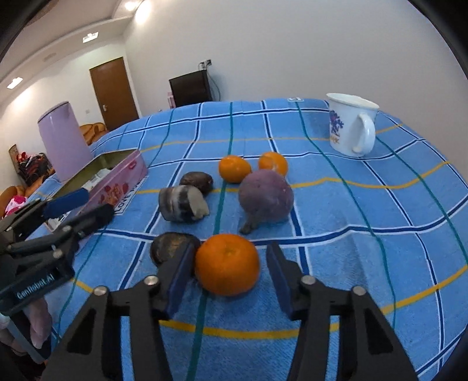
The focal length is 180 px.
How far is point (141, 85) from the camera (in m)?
2.888
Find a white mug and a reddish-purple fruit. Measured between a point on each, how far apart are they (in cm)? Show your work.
White mug: pixel (353, 114), depth ≈ 19.9 cm
Reddish-purple fruit: pixel (265, 195), depth ≈ 14.4 cm
Difference across the image ≈ 20.2 cm
Depth difference = 19.9 − 14.4 = 5.5 cm
Straight-line distance = √(difference across the image² + depth difference²) = √(20.2² + 5.5²) = 20.9 cm
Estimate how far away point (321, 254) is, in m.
0.132
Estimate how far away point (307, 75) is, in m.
0.951
